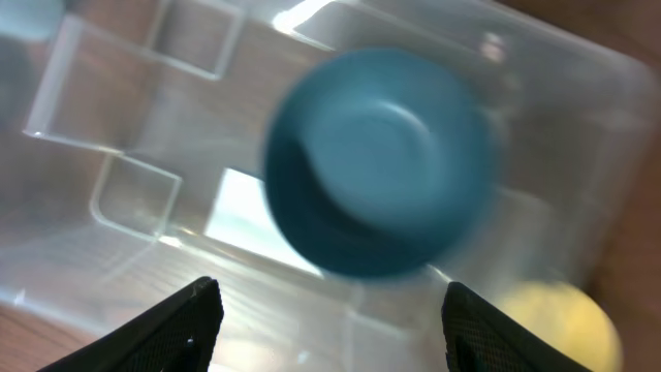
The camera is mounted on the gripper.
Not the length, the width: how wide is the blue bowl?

The blue bowl is approximately 17.2cm in width.

